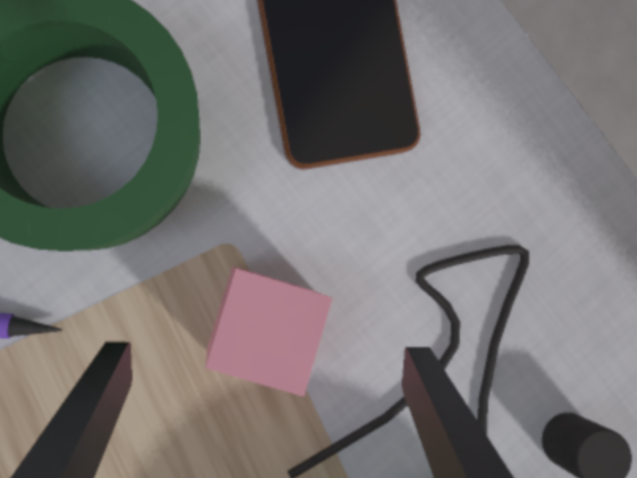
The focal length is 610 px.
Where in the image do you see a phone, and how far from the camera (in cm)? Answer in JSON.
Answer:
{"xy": [329, 19], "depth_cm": 29.7}

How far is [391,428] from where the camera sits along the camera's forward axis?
0.308 meters

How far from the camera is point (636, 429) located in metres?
0.331

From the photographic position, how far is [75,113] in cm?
28.3

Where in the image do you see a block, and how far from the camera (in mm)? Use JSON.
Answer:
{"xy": [267, 331], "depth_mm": 255}

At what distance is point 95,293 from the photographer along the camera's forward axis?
0.283 metres

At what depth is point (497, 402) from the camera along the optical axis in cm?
31.8

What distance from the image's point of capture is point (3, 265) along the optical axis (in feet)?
0.906

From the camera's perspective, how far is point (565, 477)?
0.324 m

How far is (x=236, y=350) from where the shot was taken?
25.2 cm

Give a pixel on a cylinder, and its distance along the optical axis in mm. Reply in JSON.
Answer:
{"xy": [587, 450], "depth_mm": 293}
